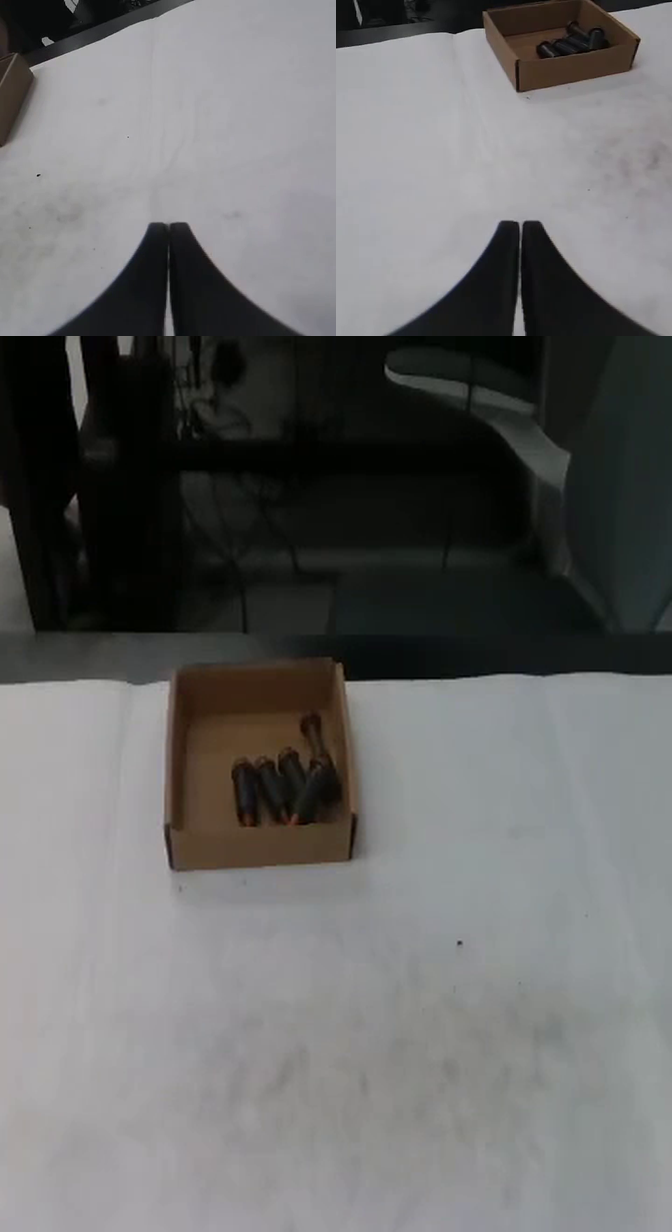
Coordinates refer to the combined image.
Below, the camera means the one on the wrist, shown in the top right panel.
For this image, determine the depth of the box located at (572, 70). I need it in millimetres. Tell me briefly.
About 394 mm.

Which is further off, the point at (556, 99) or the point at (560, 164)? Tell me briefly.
Farther: the point at (556, 99)

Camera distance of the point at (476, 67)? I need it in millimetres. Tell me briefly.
Roughly 443 mm from the viewpoint.

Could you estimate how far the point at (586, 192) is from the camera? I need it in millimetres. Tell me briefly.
About 287 mm from the camera.

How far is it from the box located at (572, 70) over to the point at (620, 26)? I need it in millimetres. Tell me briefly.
~94 mm

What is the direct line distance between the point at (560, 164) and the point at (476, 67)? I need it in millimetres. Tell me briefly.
Just about 203 mm.

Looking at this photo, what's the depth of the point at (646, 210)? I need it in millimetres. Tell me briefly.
Its depth is about 270 mm.

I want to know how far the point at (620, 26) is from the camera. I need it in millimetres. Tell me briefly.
It's roughly 420 mm from the lens.

